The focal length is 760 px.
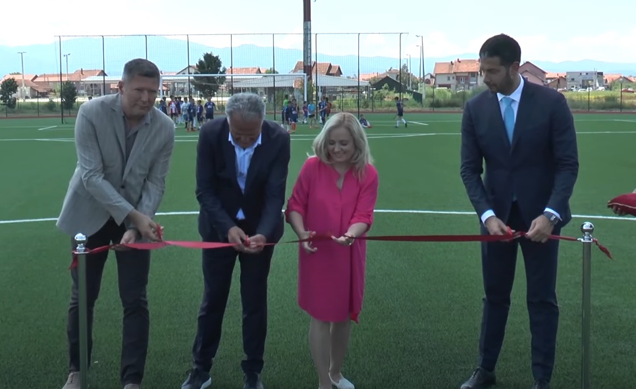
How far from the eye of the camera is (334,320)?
461cm

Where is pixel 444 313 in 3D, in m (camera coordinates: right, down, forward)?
(1.06, 1.00, 6.38)

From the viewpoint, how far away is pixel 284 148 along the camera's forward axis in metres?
4.68

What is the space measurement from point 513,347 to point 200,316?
2.35 metres

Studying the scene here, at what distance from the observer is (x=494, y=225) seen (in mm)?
4504

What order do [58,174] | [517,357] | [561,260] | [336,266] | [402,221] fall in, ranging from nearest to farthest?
[336,266] → [517,357] → [561,260] → [402,221] → [58,174]

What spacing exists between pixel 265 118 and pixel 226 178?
439mm

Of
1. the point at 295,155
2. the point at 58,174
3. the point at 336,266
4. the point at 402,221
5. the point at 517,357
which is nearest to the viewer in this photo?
the point at 336,266

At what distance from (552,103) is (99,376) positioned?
340cm

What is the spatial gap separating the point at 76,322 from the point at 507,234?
269 cm

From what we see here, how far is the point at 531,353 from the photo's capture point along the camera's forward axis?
16.1 feet

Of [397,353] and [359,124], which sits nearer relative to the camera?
[359,124]

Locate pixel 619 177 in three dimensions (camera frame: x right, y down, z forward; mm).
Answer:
(6329, -366, 15875)

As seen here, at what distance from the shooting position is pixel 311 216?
15.4 feet

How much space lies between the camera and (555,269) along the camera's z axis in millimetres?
4656

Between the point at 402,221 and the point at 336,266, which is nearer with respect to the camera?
the point at 336,266

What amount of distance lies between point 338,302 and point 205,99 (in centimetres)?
5244

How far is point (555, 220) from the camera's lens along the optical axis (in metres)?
4.42

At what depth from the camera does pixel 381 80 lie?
6988 centimetres

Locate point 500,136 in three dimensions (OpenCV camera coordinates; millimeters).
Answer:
(1106, -349, 4582)

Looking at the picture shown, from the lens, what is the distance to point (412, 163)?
1900 centimetres

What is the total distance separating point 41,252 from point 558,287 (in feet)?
18.5

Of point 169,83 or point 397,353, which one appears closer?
point 397,353
